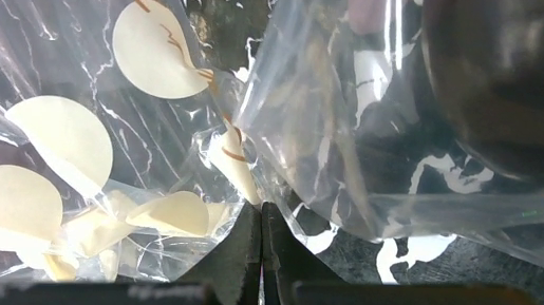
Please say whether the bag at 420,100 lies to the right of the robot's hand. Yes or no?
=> Yes.
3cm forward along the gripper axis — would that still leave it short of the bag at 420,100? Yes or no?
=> No.
